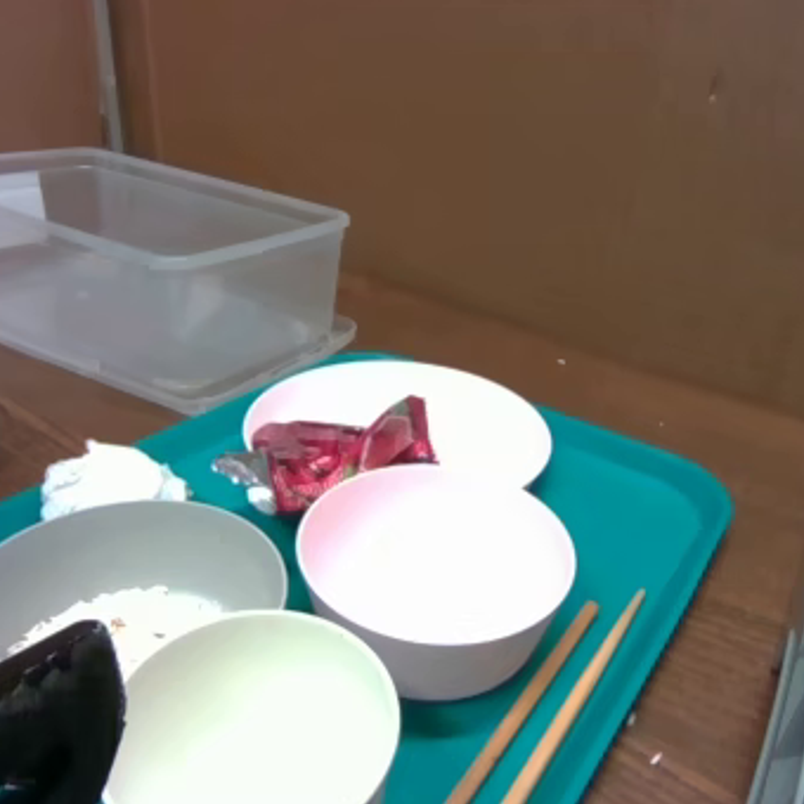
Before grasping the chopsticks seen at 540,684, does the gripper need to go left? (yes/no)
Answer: no
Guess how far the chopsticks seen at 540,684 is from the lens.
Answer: Approximately 12.7 inches.
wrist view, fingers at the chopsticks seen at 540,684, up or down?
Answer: Down, in the camera frame.
